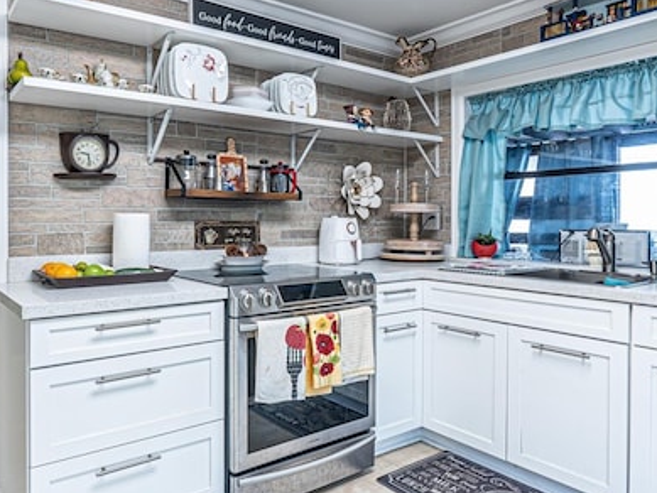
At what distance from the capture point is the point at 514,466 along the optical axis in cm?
255

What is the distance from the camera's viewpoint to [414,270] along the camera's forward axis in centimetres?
279

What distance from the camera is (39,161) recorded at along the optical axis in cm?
214

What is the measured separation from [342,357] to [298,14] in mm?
1921

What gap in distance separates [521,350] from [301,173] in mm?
1505

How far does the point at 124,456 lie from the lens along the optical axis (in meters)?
1.76

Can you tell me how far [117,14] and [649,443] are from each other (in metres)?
2.61

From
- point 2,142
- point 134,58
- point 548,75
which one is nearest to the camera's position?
point 2,142

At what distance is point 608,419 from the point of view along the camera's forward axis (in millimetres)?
2204

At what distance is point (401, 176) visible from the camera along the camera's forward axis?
3724mm

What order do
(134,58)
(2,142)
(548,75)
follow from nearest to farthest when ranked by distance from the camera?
(2,142)
(134,58)
(548,75)

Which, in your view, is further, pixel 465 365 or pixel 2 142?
pixel 465 365

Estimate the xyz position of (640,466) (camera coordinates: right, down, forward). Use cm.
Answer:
(114, 81, 212)

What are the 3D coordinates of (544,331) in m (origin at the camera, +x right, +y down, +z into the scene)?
(0.90, 0.36, 2.38)

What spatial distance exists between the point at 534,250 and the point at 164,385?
231 cm

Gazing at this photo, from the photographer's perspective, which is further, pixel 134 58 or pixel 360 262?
pixel 360 262

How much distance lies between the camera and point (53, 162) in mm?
2184

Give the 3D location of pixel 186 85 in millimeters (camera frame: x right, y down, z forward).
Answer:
(-647, -734, 2325)

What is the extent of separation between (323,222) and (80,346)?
1.70m

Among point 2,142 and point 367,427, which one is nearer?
point 2,142

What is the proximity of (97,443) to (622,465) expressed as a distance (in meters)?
1.94

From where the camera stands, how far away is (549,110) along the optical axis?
10.00 feet

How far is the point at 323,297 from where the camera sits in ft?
7.50
